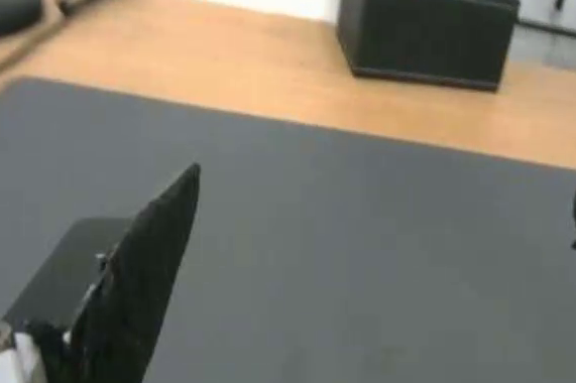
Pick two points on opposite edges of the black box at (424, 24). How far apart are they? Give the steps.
True size ≈ 21.8 cm
Opposite edges: (340, 7), (509, 41)
Apparent size = sqrt((509 - 340)^2 + (41 - 7)^2) = 172 px
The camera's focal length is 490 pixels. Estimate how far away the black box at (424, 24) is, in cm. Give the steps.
Distance from the camera = focal length * true size / apparent size = 490 * 21.8 / 172 = 62.1 cm
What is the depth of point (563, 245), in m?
0.430
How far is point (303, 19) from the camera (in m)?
0.717
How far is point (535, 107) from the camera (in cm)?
64.5
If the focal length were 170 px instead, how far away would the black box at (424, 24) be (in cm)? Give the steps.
Distance from the camera = focal length * true size / apparent size = 170 * 21.8 / 172 = 21.5 cm
